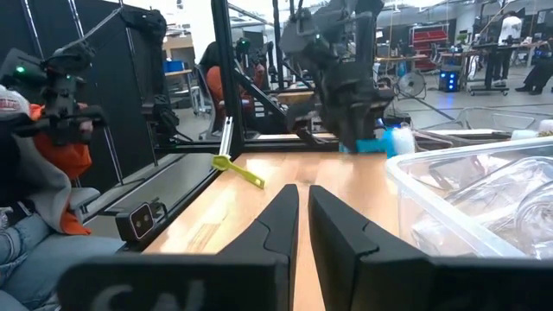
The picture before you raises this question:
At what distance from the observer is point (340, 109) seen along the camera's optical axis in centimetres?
44.9

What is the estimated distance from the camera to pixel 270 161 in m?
0.79

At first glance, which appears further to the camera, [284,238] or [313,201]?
[313,201]

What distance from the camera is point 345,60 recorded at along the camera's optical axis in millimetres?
452

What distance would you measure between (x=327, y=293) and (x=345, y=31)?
1.542ft

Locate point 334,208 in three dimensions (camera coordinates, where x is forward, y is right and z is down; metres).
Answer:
(0.084, 0.017, 0.016)

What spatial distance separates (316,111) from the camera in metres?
0.47

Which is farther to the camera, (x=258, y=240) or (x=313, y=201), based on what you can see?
(x=313, y=201)

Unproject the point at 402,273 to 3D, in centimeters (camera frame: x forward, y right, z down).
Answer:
(4.4, 2.0, 1.9)

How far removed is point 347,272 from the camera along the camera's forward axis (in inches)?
2.65

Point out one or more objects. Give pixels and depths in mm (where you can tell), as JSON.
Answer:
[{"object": "yellow-green brush", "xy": [238, 171], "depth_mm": 699}, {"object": "seated person", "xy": [39, 173]}]

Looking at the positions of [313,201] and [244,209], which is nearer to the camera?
[313,201]

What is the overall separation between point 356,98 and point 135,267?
44.6 centimetres

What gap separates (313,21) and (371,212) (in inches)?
12.58

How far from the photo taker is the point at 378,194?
0.53 m

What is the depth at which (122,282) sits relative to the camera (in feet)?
0.12

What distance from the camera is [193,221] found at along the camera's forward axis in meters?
0.50
